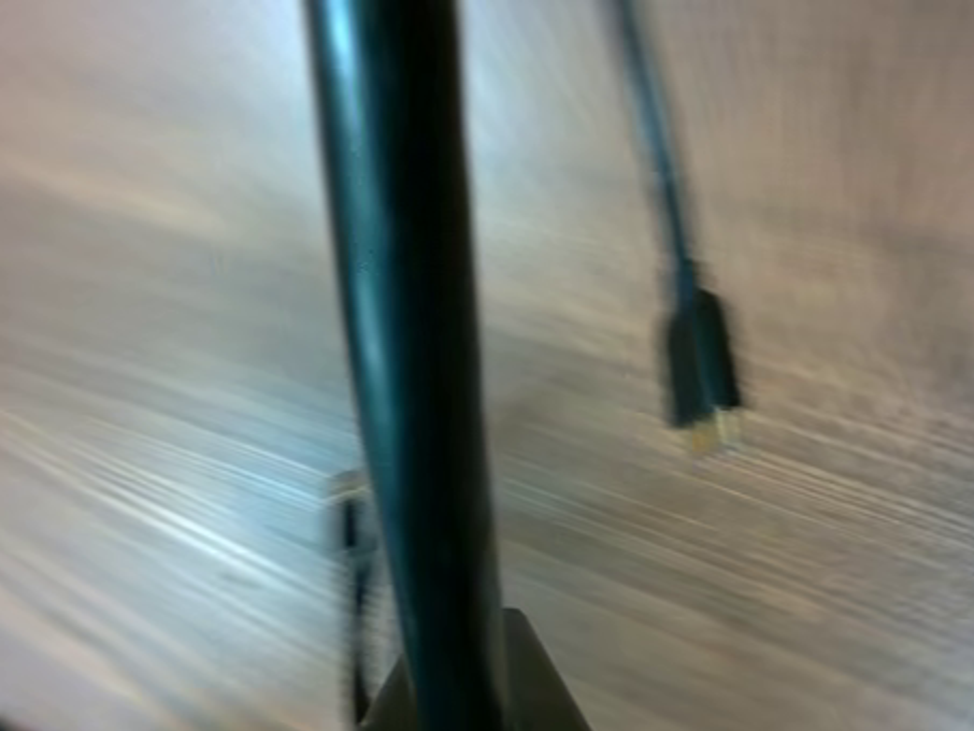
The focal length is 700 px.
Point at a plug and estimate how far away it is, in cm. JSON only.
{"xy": [704, 396], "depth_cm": 22.8}
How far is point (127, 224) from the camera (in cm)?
31.2
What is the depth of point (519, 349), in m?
0.250
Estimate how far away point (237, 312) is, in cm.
29.8
